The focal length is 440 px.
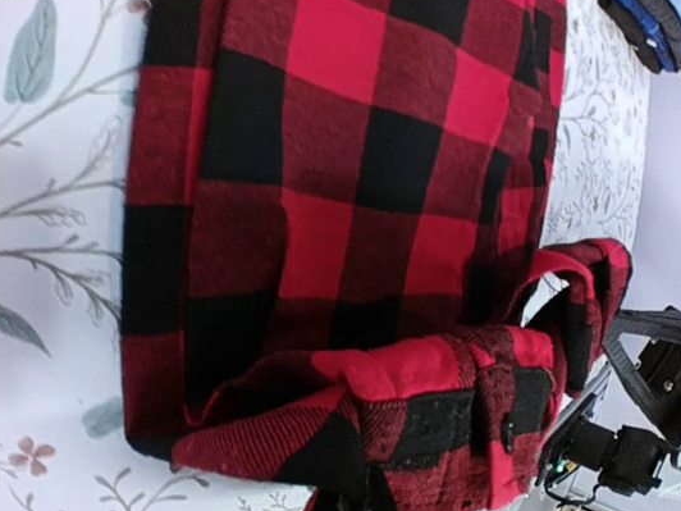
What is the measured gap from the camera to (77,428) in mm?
113

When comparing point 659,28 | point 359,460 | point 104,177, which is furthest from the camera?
point 659,28

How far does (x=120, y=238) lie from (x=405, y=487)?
103 mm

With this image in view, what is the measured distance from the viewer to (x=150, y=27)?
10.3cm

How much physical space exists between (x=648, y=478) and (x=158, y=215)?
0.58 metres

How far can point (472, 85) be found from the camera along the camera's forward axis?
0.17m

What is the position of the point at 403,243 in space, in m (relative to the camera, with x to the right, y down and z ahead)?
(0.026, -0.005, 0.178)

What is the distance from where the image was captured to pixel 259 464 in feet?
0.28

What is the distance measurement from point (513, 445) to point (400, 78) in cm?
13.4

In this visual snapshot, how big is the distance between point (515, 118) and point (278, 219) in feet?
0.44

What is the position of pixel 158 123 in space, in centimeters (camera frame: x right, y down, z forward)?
(-5.0, -3.6, 11.0)

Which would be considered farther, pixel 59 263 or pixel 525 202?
pixel 525 202

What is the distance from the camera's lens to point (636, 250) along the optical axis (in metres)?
0.59

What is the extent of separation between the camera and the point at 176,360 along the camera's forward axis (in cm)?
12.7

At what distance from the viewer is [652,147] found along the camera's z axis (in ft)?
1.82

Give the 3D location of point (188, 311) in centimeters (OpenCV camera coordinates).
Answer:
(-4.6, 1.7, 12.6)

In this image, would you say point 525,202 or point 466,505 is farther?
point 525,202

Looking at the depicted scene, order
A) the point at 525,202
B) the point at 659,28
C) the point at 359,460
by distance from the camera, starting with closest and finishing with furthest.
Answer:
the point at 359,460
the point at 525,202
the point at 659,28

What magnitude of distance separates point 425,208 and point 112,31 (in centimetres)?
13.5

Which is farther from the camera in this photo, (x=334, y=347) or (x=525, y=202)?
(x=525, y=202)

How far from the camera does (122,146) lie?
0.358ft

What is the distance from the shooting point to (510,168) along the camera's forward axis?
22.5cm

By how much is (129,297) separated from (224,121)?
0.06m
